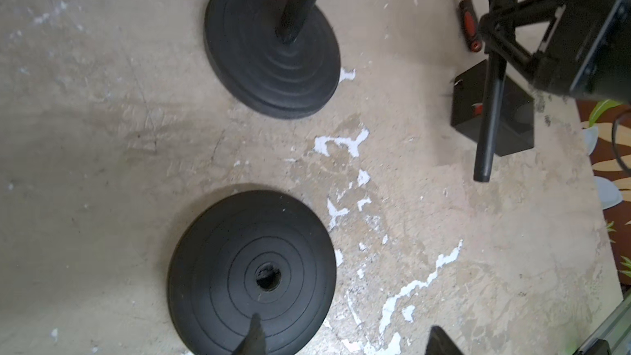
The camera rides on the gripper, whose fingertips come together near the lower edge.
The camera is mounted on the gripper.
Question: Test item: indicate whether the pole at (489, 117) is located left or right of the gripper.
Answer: right

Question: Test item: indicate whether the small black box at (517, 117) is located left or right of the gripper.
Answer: right

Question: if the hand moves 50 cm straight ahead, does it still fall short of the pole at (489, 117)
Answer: no

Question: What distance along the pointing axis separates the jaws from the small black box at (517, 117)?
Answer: 266 mm

